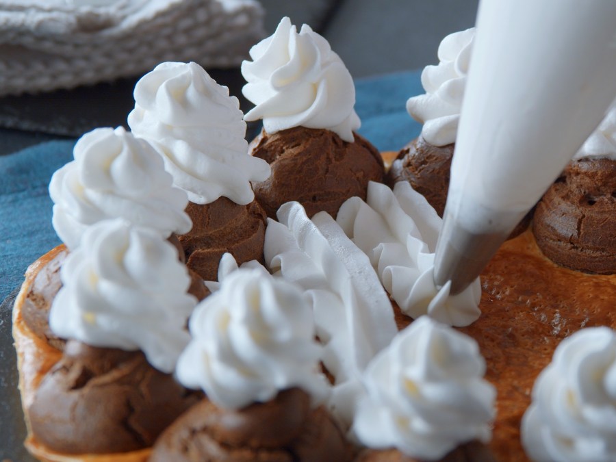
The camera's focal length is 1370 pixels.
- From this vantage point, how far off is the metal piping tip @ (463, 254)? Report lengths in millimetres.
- 376 mm.
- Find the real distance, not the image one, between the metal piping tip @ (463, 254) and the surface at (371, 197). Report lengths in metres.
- 0.064 m.
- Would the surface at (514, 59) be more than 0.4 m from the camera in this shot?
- No.
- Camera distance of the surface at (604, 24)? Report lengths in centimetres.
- 31.4 cm.
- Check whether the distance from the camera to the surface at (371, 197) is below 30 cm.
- No.
